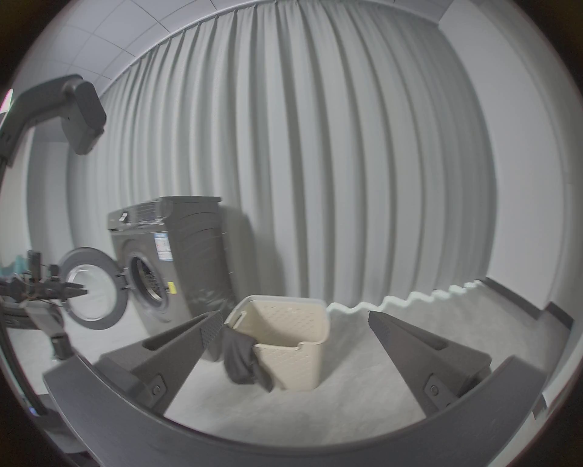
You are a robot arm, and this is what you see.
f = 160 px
[request] Tell me how far it is between the grey washing machine at pixel column 181, row 244 and the dark garment at pixel column 240, row 362. Use centimetres.
[reply] Approx. 50.9 cm.
[request] What depth does the camera see the spot at pixel column 263, row 100 at? Use centimetres.
[reply] Approx. 84.3 cm.
[request] Let me check the distance from the cream laundry basket at pixel column 304, row 322 to the spot at pixel column 200, row 243. Use centimetres.
[reply] Approx. 61.6 cm.
[request] Given the cream laundry basket at pixel column 304, row 322 and the dark garment at pixel column 240, row 362, return the one closer to the camera.
[reply] The dark garment.
[request] The grey washing machine at pixel column 181, row 244 — depth? Use centimetres.
[reply] Approx. 55.7 cm.
[request] Depth reading at the spot at pixel column 350, row 370? Use centimetres.
[reply] Approx. 57.4 cm.
